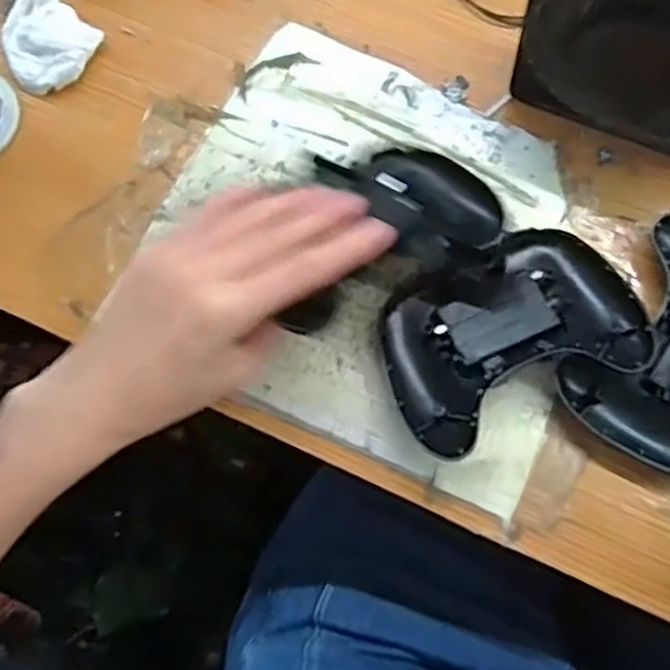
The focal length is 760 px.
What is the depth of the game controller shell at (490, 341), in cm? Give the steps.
Endpoints: (392, 395), (622, 278)
Real span ≈ 12.7 cm
Span in pixels = √((622 - 392)² + (395 - 278)²) = 258 px
Distance = focal length × real span / span in pixels = 760 × 12.7 / 258 = 37.4 cm
